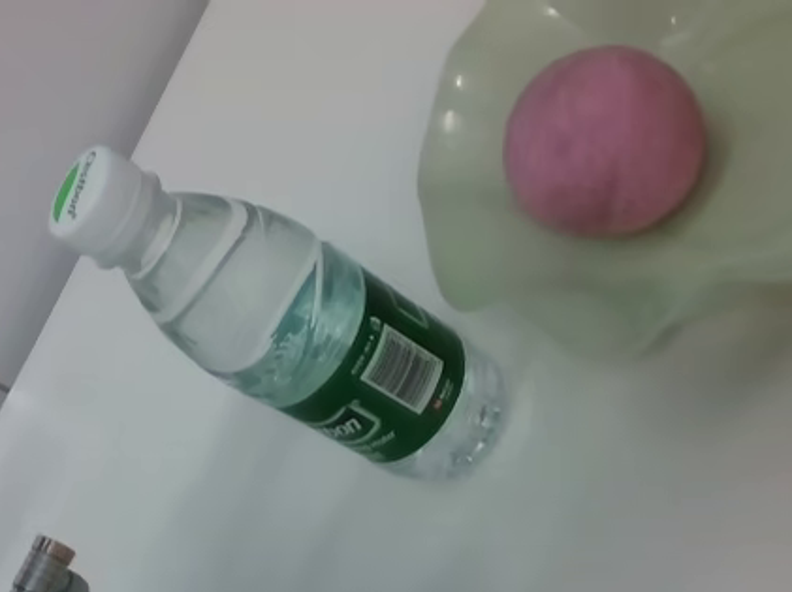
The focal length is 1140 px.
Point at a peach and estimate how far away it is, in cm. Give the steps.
Pixel: (604, 138)
Edge pixels: (505, 141), (706, 141)
Apparent size = 706 - 505 = 201 px
Real size: about 6.7 cm
Distance = focal length * real size / apparent size = 1140 * 6.7 / 201 = 38.0 cm
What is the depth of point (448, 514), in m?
0.432
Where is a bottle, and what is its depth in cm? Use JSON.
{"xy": [286, 320], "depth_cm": 36.8}
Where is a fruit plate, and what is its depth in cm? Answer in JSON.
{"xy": [510, 282], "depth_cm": 38.9}
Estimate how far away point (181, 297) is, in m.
0.362
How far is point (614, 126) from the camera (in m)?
0.374
